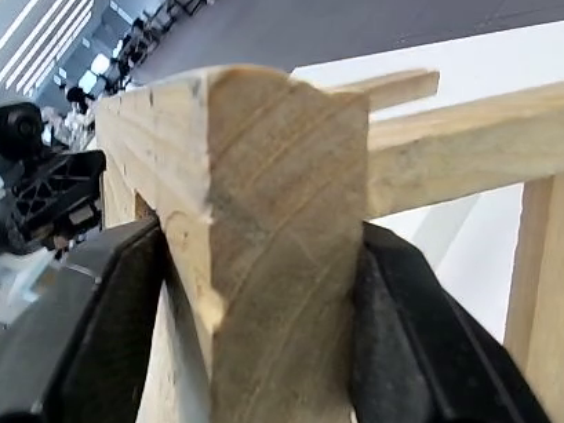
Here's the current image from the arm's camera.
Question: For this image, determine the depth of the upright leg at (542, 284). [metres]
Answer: 0.13

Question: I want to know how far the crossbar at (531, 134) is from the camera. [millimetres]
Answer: 89

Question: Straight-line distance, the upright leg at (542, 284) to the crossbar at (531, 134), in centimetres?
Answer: 6

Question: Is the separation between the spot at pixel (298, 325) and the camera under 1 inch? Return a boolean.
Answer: false

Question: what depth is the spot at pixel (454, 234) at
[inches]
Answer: 14

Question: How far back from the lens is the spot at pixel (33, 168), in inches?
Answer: 11

